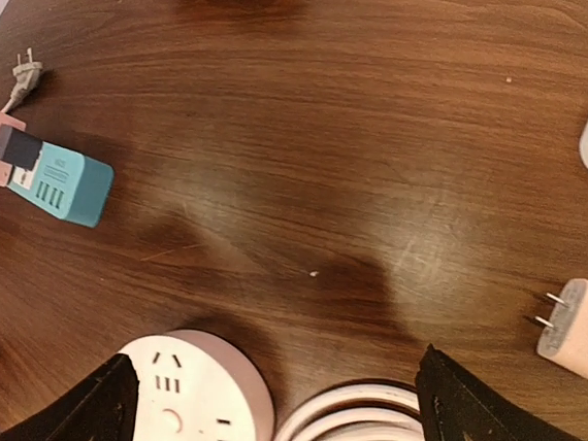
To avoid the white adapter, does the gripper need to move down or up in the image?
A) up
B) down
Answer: A) up
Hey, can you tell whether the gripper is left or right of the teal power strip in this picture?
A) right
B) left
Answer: A) right
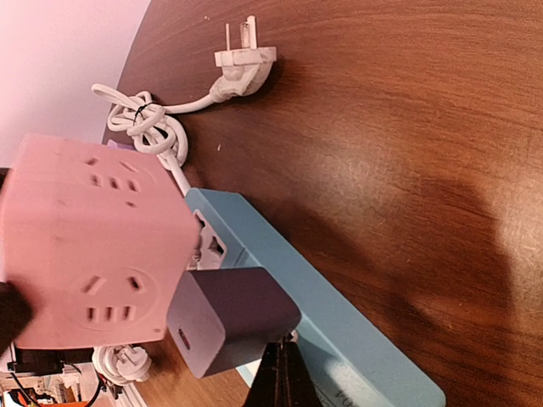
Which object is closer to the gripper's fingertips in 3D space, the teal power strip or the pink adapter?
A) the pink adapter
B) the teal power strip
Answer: B) the teal power strip
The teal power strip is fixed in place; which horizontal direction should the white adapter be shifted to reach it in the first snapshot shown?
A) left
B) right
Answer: A) left
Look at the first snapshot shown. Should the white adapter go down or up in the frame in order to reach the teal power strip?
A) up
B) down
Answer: A) up
